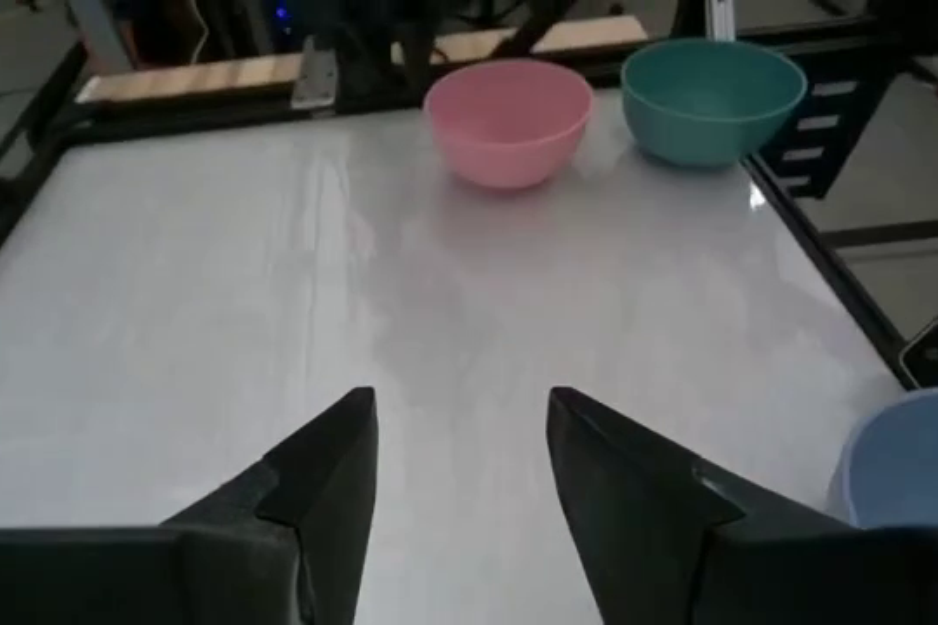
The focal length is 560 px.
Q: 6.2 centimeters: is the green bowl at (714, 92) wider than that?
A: Yep.
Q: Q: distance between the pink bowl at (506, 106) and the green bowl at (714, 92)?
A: 20.4 centimeters.
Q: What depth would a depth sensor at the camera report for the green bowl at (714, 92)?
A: 54.5 centimeters.
